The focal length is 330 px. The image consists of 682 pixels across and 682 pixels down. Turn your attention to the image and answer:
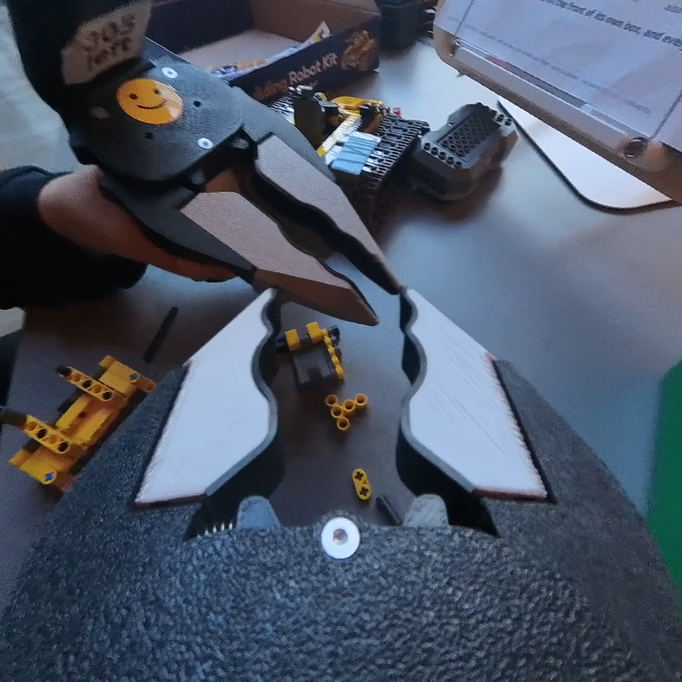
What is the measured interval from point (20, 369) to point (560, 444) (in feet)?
1.112

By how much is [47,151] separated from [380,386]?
2.621 metres

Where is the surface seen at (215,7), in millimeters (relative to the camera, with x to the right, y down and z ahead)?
(-206, -551, 520)

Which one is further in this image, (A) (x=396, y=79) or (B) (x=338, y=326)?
(A) (x=396, y=79)

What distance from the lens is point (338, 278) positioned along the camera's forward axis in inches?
6.08

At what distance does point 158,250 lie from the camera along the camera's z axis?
174 mm

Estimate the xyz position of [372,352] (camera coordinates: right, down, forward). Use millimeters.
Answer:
(22, 6, 230)

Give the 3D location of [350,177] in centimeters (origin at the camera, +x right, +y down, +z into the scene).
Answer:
(0.7, -12.1, 23.8)

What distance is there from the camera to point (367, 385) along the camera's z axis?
21.8 cm

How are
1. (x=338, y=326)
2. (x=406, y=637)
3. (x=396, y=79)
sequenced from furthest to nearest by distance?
(x=396, y=79)
(x=338, y=326)
(x=406, y=637)

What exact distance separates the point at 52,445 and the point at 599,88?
0.406 metres

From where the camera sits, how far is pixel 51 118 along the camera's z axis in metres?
2.075

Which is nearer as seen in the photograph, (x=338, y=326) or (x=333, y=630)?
(x=333, y=630)

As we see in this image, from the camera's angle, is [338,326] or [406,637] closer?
[406,637]

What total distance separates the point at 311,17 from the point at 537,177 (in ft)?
1.442

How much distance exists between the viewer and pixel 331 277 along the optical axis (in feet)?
0.504

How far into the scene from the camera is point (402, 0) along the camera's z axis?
43.4 centimetres

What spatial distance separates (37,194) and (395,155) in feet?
0.792

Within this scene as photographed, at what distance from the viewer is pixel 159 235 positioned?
13.8 cm

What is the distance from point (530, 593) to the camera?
0.048 meters

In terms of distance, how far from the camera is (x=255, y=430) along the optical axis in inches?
2.94

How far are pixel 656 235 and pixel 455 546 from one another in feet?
1.065

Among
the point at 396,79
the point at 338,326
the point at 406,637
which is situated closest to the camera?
the point at 406,637
